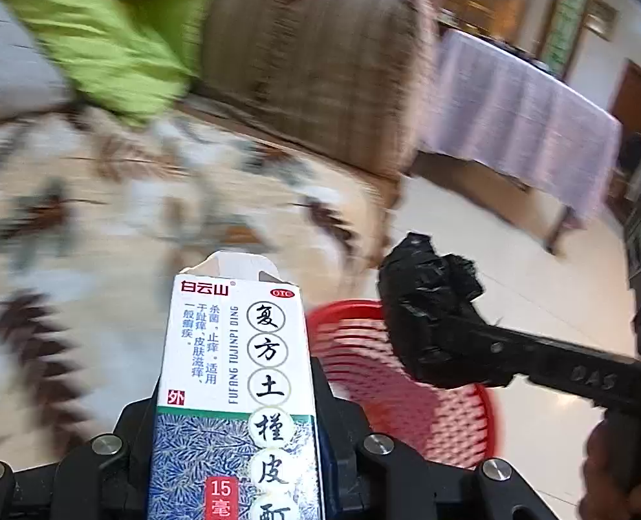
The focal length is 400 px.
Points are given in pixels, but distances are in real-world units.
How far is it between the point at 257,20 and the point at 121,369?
65.5 centimetres

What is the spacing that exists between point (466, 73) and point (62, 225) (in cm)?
174.8

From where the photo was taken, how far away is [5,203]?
1.099 ft

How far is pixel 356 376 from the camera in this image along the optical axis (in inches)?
14.41

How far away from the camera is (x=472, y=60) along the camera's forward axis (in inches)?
60.44

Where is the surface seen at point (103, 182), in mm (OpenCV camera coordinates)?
(-255, -95, 417)

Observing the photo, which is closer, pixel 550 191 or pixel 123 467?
pixel 123 467

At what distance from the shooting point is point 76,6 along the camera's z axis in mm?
496

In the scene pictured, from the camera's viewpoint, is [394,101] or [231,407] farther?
[394,101]

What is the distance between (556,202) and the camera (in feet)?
8.049

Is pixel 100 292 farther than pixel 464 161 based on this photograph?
No

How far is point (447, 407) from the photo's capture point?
1.139 ft

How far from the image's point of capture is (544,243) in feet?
6.118

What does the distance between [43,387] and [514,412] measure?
105.4 centimetres

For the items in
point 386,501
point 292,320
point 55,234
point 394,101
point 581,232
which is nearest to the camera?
point 386,501

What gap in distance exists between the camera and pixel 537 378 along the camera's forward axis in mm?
160

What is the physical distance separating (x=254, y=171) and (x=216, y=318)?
46.8 cm

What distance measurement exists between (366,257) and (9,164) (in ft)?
1.684

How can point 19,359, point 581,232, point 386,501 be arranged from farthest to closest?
point 581,232
point 19,359
point 386,501

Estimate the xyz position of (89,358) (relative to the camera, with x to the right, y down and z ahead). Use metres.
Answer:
(-0.160, 0.070, 0.240)

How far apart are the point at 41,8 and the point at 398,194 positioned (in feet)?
2.426

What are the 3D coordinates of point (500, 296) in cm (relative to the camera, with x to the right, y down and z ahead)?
(66.2, 12.5, 133.9)

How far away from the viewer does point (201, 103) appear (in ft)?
2.319
